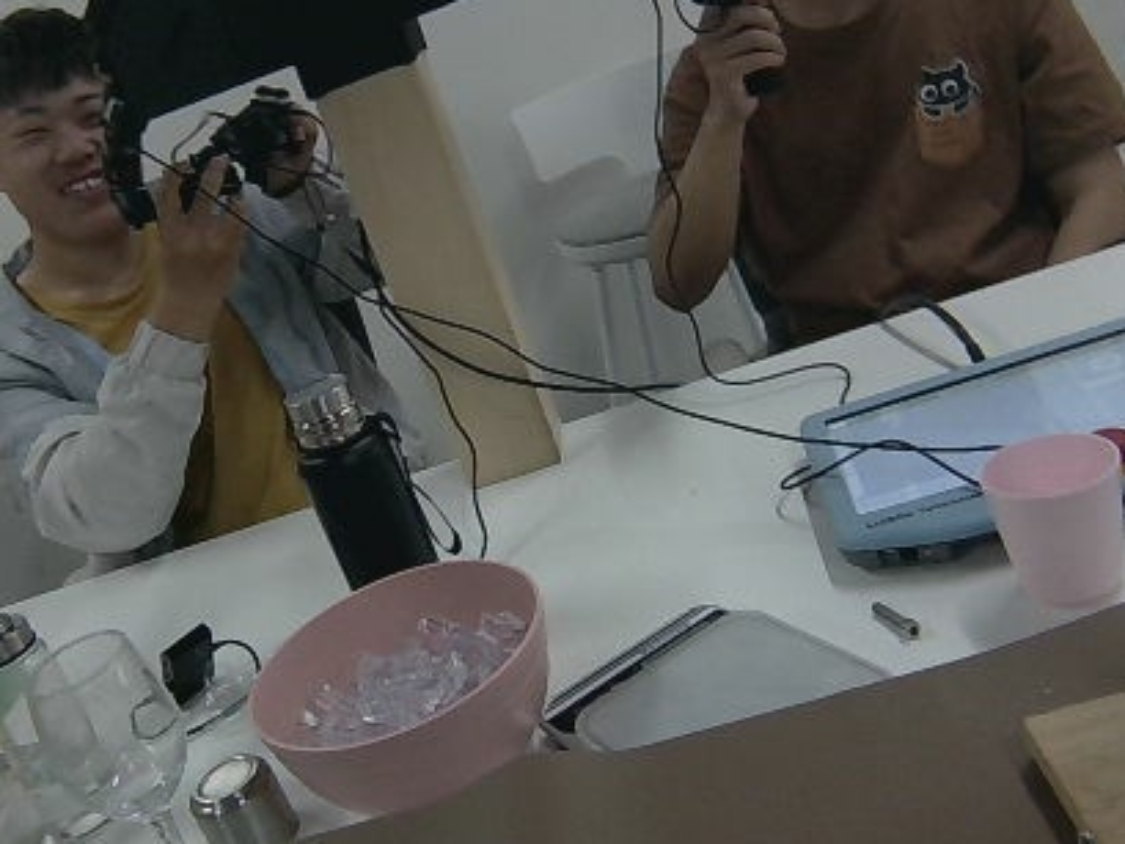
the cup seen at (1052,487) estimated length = 10.2 cm.
